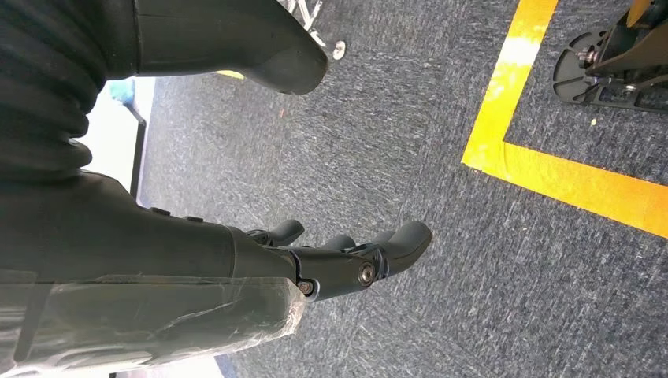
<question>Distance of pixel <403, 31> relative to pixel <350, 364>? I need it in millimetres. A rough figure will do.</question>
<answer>1041</answer>
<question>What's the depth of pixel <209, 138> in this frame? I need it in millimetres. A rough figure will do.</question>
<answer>1978</answer>
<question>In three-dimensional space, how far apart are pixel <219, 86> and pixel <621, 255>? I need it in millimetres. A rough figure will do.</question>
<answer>1867</answer>
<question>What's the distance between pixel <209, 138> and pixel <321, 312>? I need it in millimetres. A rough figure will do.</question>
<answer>1266</answer>
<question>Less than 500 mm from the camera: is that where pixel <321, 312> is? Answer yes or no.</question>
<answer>No</answer>
